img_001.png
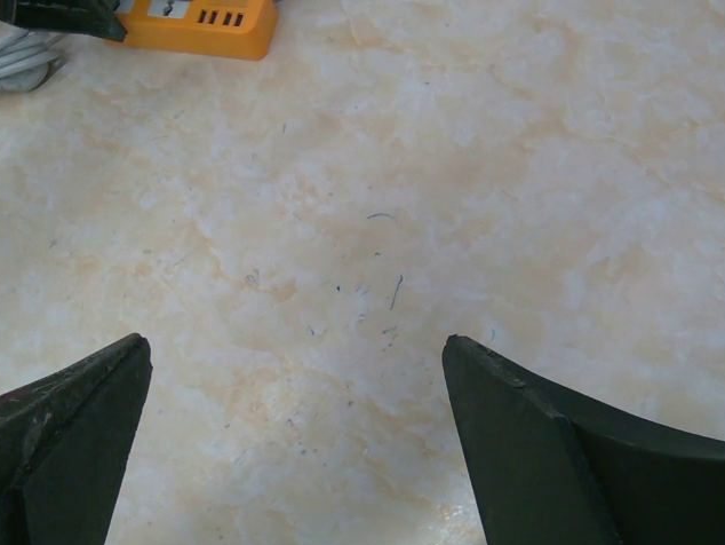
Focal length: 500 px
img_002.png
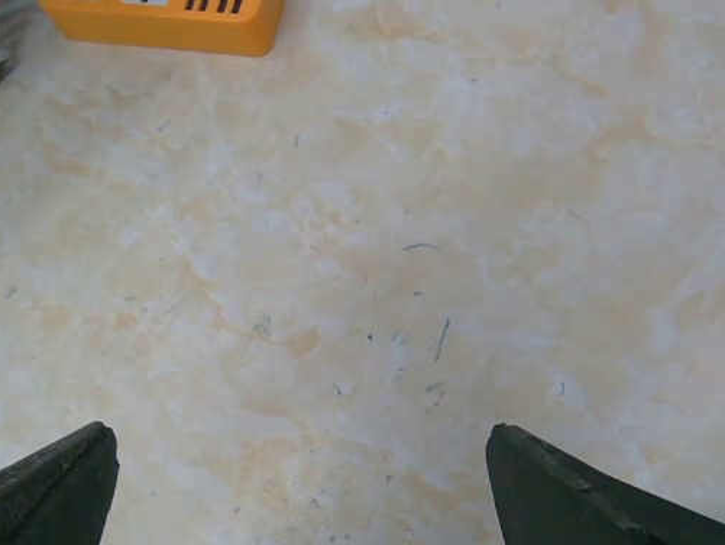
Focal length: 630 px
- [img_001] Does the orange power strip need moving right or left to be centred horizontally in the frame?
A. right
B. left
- A
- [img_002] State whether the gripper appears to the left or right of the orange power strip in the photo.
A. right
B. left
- A
